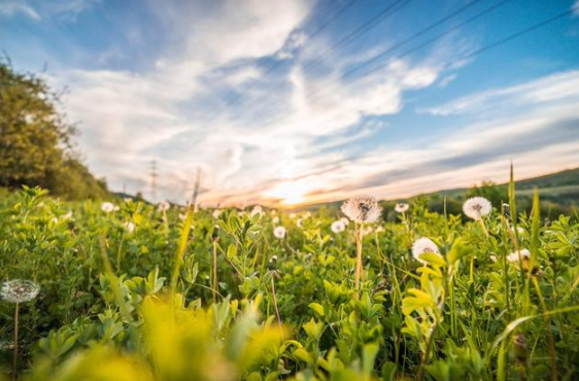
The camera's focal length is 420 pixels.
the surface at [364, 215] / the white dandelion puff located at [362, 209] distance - 0.8 cm
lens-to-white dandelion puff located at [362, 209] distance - 46.0 cm
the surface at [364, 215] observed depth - 45.7 cm
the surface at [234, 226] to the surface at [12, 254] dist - 32.5 cm
